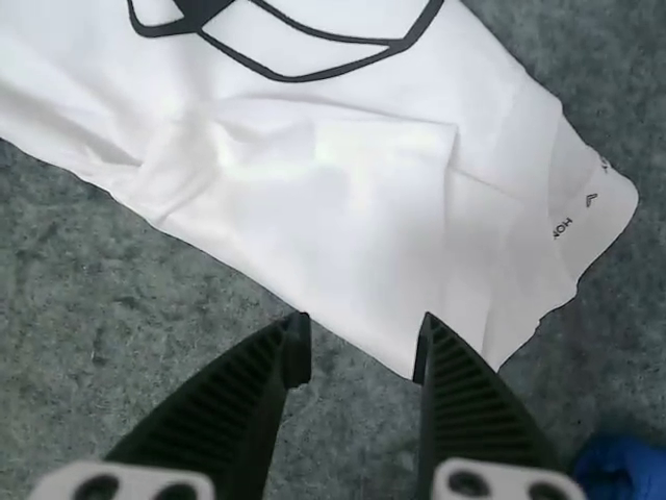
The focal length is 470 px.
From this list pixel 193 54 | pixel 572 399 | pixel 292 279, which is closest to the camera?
pixel 193 54

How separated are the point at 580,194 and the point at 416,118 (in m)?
0.08

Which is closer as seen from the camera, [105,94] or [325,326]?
[105,94]

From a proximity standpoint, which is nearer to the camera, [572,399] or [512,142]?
[512,142]

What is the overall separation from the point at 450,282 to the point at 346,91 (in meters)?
0.09

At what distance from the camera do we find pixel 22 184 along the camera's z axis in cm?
17.9

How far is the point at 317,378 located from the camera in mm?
211

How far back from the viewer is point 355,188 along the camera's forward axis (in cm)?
19.0

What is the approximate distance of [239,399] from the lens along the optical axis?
95 millimetres

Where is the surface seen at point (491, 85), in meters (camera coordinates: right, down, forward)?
(0.058, -0.064, 0.184)

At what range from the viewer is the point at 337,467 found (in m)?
0.23

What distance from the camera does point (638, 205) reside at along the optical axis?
20.2cm

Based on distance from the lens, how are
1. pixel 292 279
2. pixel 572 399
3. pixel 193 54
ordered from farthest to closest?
pixel 572 399 → pixel 292 279 → pixel 193 54

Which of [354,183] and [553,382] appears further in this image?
[553,382]

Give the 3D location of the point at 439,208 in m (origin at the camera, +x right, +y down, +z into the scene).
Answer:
(0.040, -0.017, 0.195)

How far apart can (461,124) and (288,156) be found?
70 millimetres

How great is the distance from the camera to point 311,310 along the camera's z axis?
0.20 m

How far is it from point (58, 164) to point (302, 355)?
12.7cm

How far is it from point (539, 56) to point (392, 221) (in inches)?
3.34

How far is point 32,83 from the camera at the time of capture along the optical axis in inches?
6.69

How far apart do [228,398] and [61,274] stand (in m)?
0.13

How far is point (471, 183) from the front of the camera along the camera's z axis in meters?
0.19

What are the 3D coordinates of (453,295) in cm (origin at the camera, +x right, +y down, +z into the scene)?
(4.8, 2.0, 20.6)
